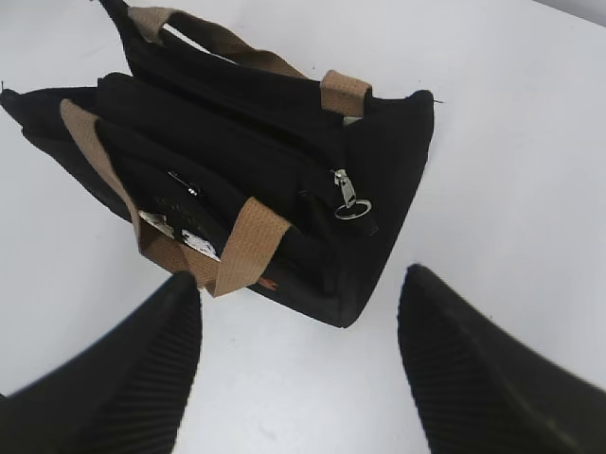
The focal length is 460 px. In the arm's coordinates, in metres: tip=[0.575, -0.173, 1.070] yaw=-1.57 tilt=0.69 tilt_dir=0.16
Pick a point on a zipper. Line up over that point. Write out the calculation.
Zipper: pixel (347, 193)
Where the gripper would land: (338, 321)
Error right in the image ≈ 0.012 m
Error up in the image ≈ 0.066 m
Image right, in the arm's axes = (cos(yaw), sin(yaw)) = (cos(-1.57), sin(-1.57)) = (0.001, -1.000)
Image up, in the arm's axes = (-sin(yaw), cos(yaw)) = (1.000, 0.001)
Move = error right × image right + error up × image up = 0.012 × (0.001, -1.000) + 0.066 × (1.000, 0.001) = (0.066, -0.012) m
Target = tip + move = (0.575, -0.173) + (0.066, -0.012) = (0.641, -0.185) m
Distance to move = √(0.066² + (-0.012)²) = 0.067 m
Already lined up (within 0.02 m)? 0.067 ≥ 0.02, so no
